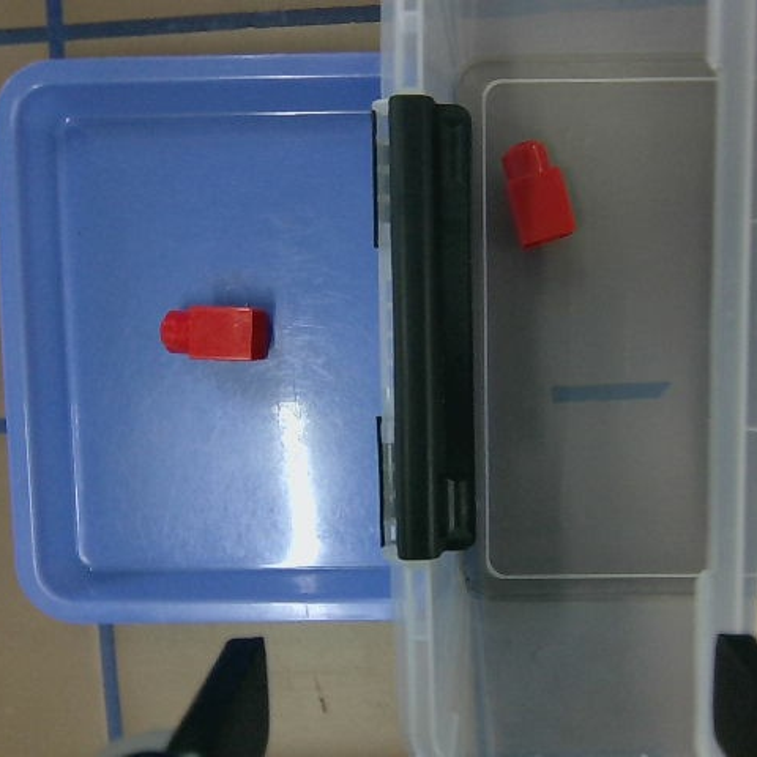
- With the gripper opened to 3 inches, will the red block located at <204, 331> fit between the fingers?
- yes
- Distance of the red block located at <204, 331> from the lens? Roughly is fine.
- 43 centimetres
